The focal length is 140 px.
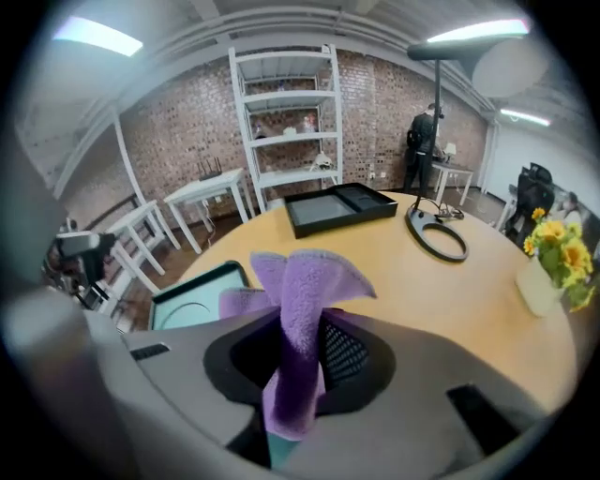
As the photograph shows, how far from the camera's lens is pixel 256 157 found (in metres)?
1.81

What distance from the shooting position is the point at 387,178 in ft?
7.39

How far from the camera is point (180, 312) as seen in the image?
4.95 inches

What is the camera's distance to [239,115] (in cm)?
101.9

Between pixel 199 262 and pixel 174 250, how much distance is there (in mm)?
2167

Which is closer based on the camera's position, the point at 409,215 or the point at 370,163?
the point at 409,215

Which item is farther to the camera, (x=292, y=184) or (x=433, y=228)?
(x=292, y=184)

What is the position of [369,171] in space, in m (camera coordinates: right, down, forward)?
(1.143, -1.141, 2.158)

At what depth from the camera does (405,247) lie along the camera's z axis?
27.0 cm

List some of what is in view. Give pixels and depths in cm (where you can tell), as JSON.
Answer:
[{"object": "purple cloth", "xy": [303, 291], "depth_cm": 8.7}, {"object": "lamp base ring", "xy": [437, 234]}, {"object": "black tray", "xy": [337, 208], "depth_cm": 42.7}]

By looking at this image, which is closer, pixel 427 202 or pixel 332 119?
pixel 427 202

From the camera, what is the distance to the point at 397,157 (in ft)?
6.72

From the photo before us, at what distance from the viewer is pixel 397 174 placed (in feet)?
7.30

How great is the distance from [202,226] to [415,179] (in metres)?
3.76

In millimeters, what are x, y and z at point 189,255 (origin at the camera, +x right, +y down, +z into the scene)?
(-1489, 230, 1583)

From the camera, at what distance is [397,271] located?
0.739ft

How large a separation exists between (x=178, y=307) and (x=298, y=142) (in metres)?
2.23

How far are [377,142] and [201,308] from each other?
2.75 meters
